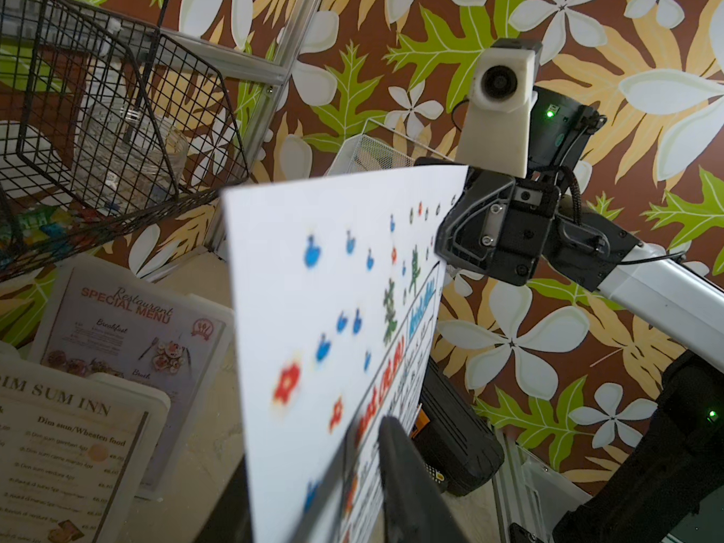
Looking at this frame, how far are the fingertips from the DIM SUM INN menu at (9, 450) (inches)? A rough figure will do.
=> 11
